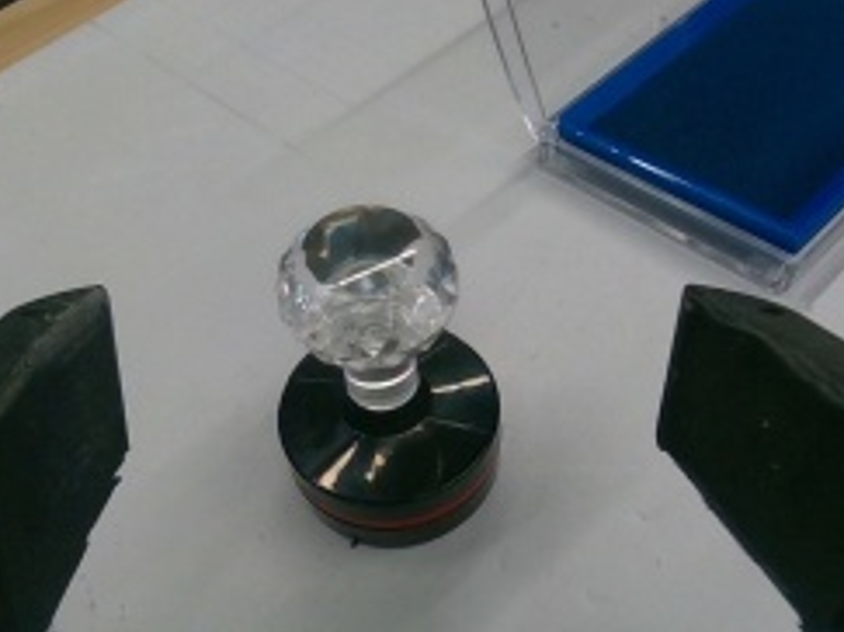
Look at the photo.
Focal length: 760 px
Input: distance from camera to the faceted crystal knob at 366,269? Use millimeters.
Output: 137 millimeters.
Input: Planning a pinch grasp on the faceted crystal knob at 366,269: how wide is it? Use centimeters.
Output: 3.2 centimeters.
